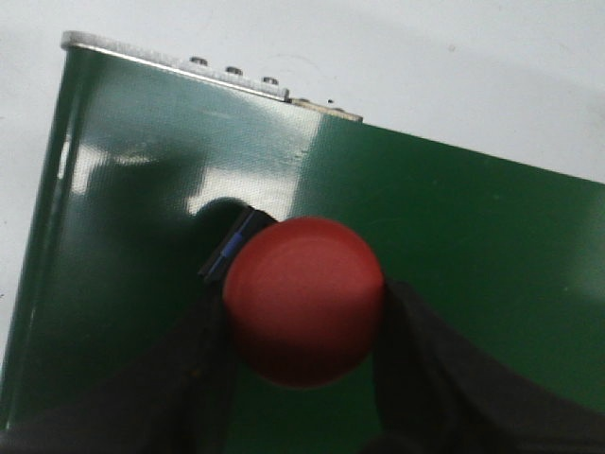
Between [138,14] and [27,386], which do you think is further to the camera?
[138,14]

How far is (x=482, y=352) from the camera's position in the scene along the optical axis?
86 mm

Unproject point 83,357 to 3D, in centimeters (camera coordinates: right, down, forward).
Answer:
(-7.7, 5.3, 16.4)

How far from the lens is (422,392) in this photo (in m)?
0.088

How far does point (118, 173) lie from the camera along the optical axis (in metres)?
0.165

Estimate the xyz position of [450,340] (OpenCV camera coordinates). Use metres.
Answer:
(0.028, 0.026, 0.089)

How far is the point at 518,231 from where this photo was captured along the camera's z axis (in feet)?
0.697

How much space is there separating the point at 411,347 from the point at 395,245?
10.3 cm

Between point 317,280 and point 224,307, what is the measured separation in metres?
0.023

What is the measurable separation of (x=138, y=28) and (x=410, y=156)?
0.146m

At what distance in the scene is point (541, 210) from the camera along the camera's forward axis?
21.5 centimetres

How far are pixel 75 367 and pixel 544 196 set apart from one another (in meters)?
0.207

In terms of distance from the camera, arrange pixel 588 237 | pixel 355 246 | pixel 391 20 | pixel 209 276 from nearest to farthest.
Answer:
pixel 355 246 → pixel 209 276 → pixel 588 237 → pixel 391 20

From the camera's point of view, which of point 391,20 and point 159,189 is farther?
point 391,20

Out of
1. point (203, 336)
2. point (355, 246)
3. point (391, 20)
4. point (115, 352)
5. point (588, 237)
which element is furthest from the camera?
point (391, 20)

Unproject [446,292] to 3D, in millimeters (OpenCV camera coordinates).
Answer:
(63, 38, 204)

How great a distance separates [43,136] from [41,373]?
0.111m

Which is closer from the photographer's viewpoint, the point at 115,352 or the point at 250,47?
the point at 115,352

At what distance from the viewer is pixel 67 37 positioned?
16.0 cm

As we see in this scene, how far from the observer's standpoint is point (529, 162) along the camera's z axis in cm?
29.5

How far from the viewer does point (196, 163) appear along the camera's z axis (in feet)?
0.564

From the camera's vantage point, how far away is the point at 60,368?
6.37 inches

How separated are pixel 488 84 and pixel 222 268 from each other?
0.219 m
